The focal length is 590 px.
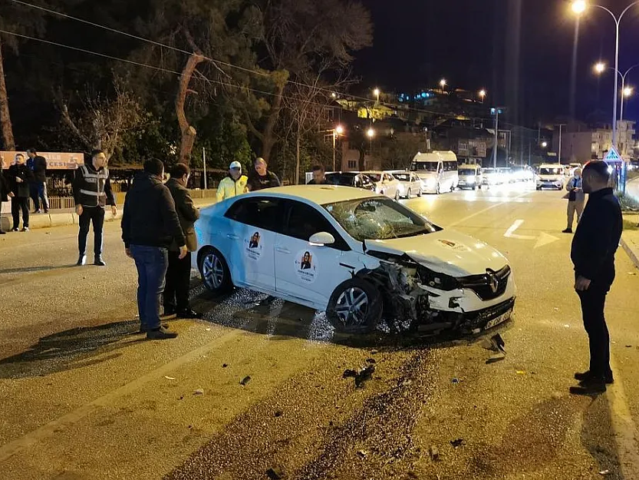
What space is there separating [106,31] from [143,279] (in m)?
25.9

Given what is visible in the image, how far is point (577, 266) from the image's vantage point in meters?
4.71

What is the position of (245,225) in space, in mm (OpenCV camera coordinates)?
(-903, -177, 7201)

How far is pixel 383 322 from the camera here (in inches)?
238

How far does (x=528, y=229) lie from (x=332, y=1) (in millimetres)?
25365

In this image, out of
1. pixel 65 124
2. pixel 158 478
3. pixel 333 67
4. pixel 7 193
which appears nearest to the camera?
pixel 158 478

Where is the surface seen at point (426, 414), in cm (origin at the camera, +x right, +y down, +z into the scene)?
(78, 126, 425)

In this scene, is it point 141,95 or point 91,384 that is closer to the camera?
point 91,384

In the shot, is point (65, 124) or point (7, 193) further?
point (65, 124)

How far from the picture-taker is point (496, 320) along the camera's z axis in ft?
20.2

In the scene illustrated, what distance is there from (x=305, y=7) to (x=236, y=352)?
33.8 m

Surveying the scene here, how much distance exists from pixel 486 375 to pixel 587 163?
1.95 m

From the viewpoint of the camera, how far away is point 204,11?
29673 millimetres

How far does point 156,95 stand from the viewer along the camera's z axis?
30.8 m

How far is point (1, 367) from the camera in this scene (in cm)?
521

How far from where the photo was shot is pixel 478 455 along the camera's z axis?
3654 mm

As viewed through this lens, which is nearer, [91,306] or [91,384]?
[91,384]

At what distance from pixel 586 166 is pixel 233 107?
29.3 meters

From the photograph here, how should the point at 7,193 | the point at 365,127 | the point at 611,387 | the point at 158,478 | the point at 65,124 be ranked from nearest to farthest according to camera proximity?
1. the point at 158,478
2. the point at 611,387
3. the point at 7,193
4. the point at 65,124
5. the point at 365,127

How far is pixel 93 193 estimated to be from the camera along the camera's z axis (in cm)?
975

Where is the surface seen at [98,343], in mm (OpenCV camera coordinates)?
(-2160, 1014, 5831)

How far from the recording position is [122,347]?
226 inches

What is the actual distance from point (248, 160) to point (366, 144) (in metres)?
18.6
